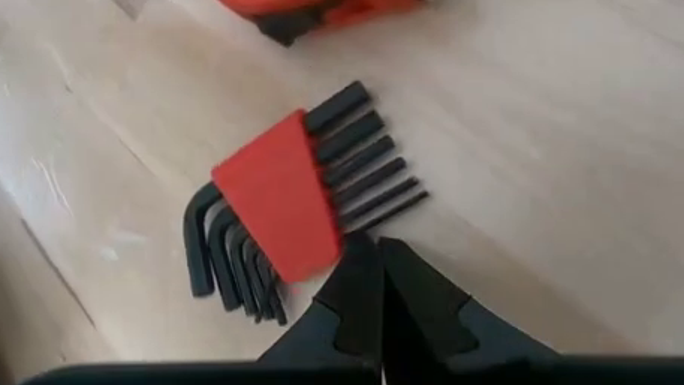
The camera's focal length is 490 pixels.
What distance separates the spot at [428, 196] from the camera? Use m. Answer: 0.092 m.
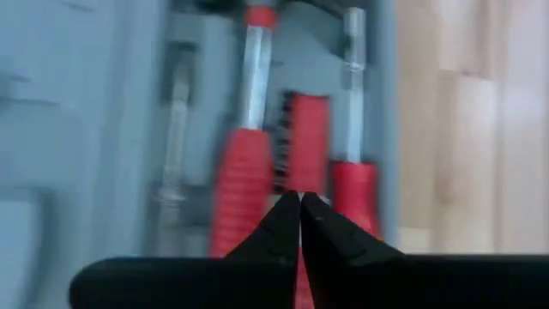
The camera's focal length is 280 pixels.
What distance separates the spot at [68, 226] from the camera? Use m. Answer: 0.117 m.
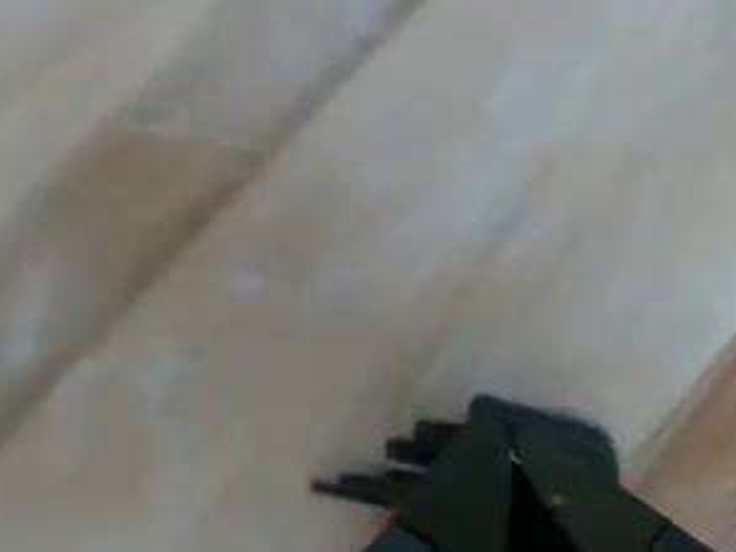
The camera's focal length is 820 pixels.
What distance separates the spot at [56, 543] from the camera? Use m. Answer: 0.108 m.
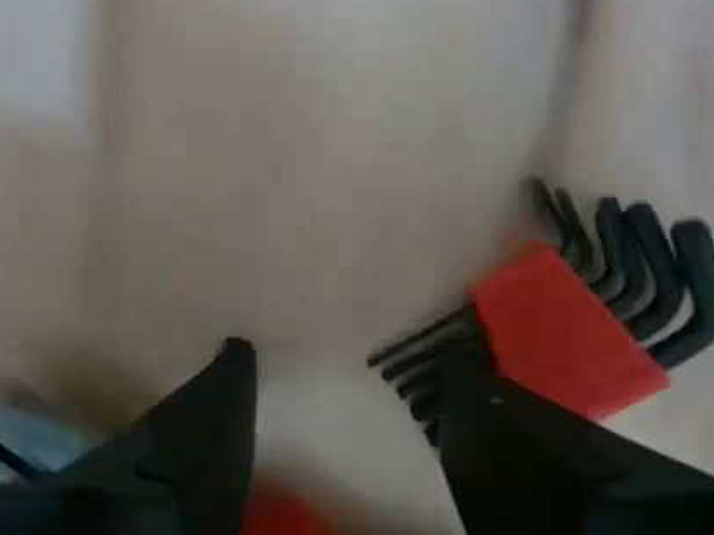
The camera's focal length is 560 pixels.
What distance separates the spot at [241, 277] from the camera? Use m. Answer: 0.089 m.
